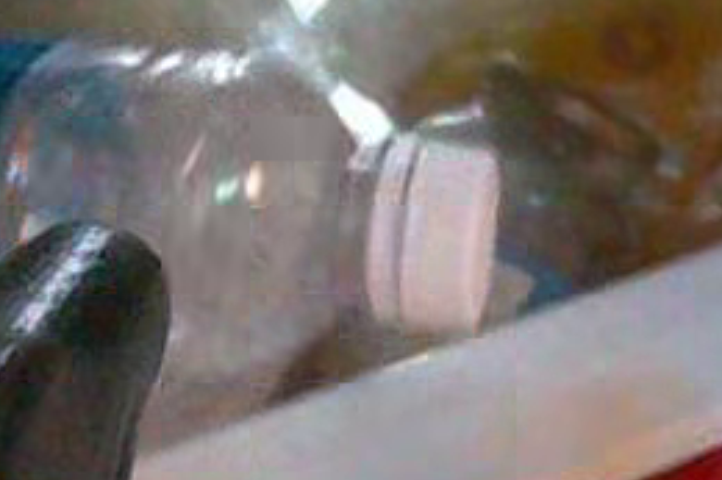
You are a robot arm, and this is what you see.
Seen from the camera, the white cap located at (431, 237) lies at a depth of 16.8 centimeters.
